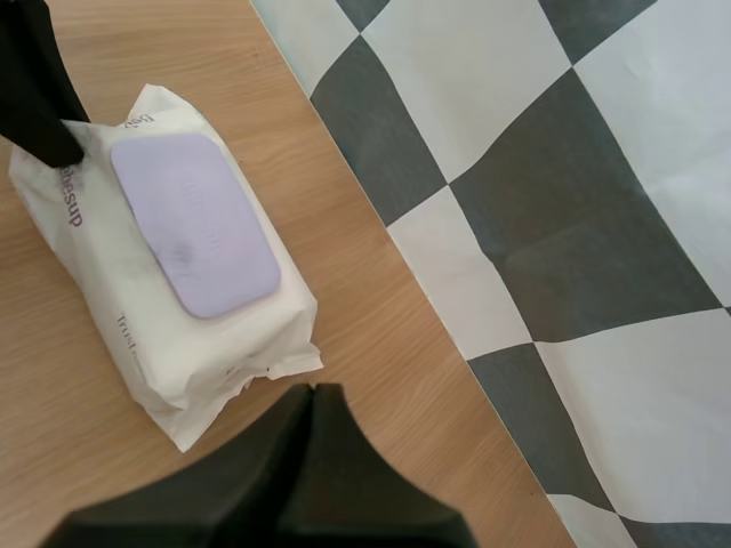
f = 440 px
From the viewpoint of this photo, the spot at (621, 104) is 23.7 centimetres away.
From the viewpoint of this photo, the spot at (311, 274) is 38.7 centimetres away.
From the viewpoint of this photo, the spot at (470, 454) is 41.7 centimetres away.
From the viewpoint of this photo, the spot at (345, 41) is 40.1 centimetres away.
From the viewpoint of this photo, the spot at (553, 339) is 35.5 centimetres away.
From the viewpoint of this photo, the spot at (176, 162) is 26.7 centimetres away.
